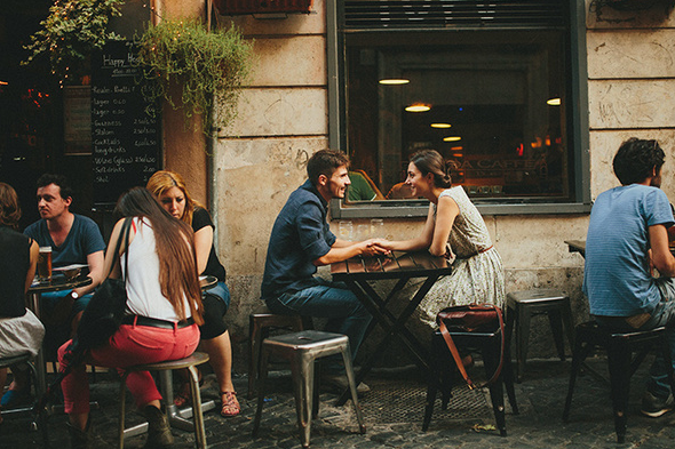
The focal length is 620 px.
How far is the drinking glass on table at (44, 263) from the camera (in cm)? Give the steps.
Edges: (44, 246), (44, 281)
True size ≈ 22.0 cm
Apparent size = 281 − 246 = 35 px
Distance from the camera = focal length × true size / apparent size = 620 × 22.0 / 35 = 389.7 cm
